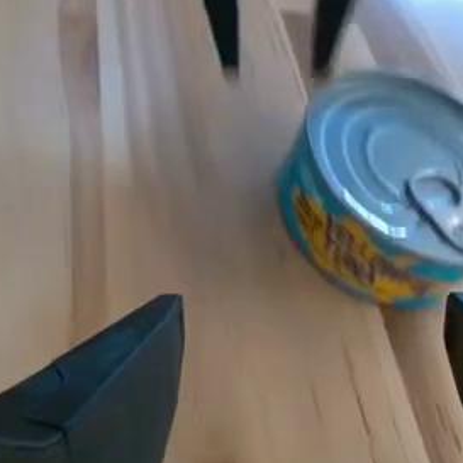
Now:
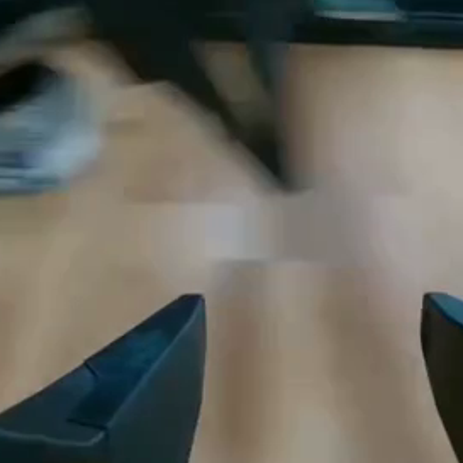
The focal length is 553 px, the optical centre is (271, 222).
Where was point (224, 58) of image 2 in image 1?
out of view
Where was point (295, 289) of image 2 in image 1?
[375, 51]
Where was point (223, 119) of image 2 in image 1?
moved
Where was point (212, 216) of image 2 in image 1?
out of view
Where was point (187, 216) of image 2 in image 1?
out of view
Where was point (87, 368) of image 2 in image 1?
on the gripper
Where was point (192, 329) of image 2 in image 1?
on the gripper
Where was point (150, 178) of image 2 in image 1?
out of view
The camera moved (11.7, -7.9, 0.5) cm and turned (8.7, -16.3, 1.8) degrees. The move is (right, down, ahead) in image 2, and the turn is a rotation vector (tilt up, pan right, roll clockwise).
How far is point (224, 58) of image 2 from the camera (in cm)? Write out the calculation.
Same point in image 1: out of view, so can't triangulate
Depth ≈ 16.3 cm
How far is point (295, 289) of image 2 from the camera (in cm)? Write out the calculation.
Same point in image 1: (375, 51)
Lens distortion: small
Without the rotation = (375, 51) rotated by (-8.7, 16.3, -1.8) degrees = (540, 122)
Disparity in x = 540 − 295 = 245 px
Pixels from centre = 540 − 271 = 269 px
Depth = (focal length × move right − pixels from centre × move ahead) / disparity = (553 × 11.7 − 269 × 0.5) / 245 = (6470.1 − 134.5) / 245 = 6335.6 / 245 = 25.9 cm
